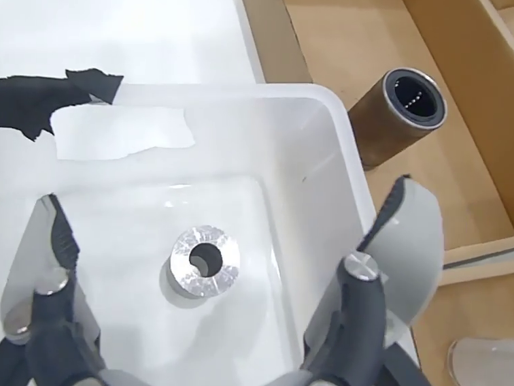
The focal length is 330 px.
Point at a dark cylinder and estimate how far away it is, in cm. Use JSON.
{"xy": [397, 114], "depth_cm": 20.6}
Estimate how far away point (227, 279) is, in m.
0.172
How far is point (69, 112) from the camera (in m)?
0.155
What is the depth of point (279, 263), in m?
0.232
